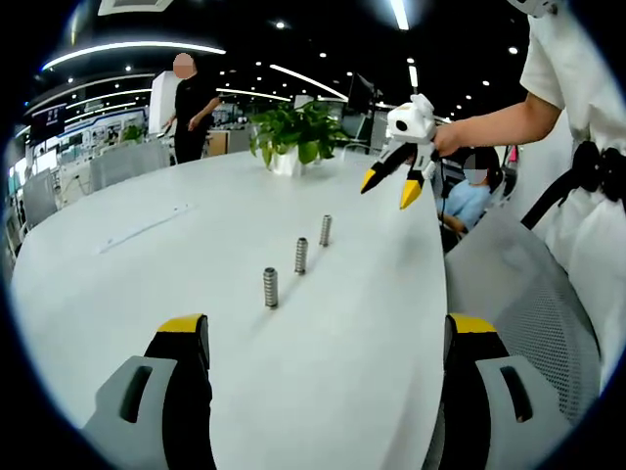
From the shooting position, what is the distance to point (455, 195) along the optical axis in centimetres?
105.4

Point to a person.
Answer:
[187,98]

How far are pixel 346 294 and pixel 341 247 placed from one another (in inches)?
4.62

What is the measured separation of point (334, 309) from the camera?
24.6 centimetres

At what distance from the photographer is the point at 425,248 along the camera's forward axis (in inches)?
16.25

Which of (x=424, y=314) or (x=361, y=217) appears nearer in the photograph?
(x=424, y=314)

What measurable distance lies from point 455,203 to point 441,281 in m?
0.944

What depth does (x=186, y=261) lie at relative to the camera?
0.274 meters

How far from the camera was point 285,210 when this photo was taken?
1.609 ft

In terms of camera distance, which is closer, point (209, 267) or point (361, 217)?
point (209, 267)

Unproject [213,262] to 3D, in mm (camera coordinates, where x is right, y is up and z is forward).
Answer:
(-168, -51, 286)

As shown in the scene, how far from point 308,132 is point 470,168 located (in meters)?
0.992

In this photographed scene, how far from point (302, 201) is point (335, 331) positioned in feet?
1.301

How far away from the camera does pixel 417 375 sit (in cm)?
16.5

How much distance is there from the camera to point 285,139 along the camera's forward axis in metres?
0.650

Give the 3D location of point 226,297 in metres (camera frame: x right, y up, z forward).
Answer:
(-0.123, -0.086, 0.234)

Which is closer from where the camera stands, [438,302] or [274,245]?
[438,302]

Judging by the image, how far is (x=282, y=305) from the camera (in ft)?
0.792

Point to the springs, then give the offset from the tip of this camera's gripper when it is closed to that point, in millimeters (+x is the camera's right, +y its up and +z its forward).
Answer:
(270, 286), offset (-60, -3, 98)
